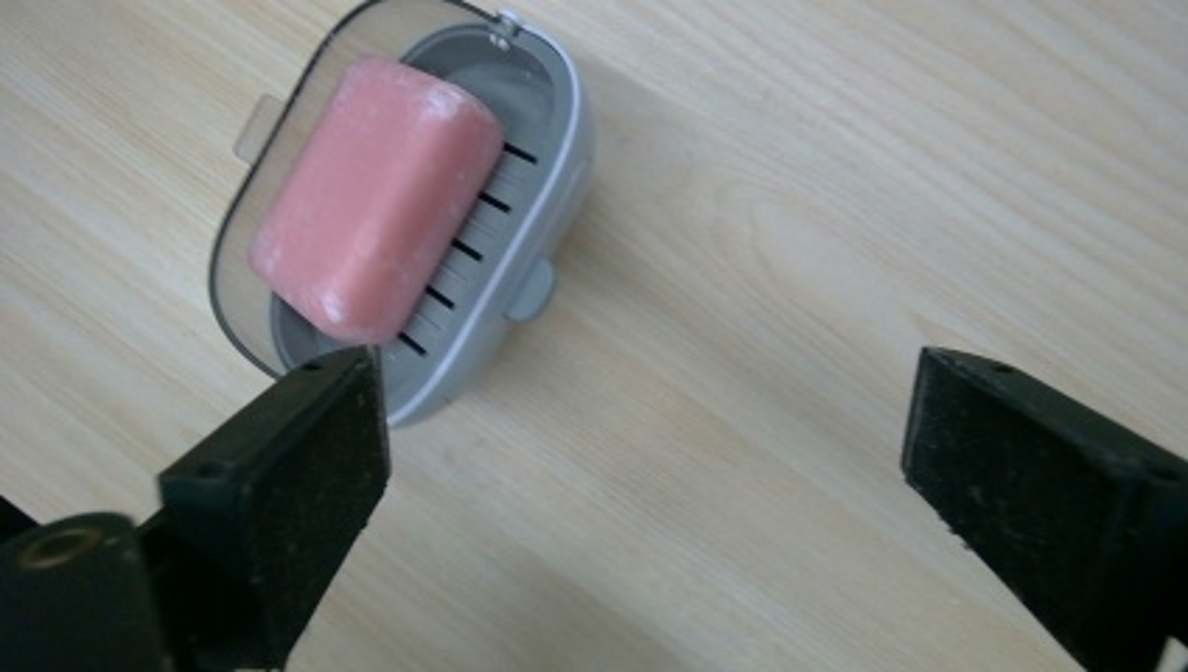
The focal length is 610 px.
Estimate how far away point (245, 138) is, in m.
0.230
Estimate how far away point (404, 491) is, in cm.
23.0
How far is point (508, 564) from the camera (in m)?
0.228
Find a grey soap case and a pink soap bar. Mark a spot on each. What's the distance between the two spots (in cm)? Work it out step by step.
Grey soap case: at (488, 289), depth ~ 18.3 cm
Pink soap bar: at (376, 194), depth ~ 17.2 cm
Difference in the image plane ~ 4.0 cm
Depth difference = 18.3 - 17.2 = 1.1 cm
Straight-line distance = sqrt(difference in the image plane**2 + depth difference**2) = sqrt(4.0**2 + 1.1**2) = 4.1 cm
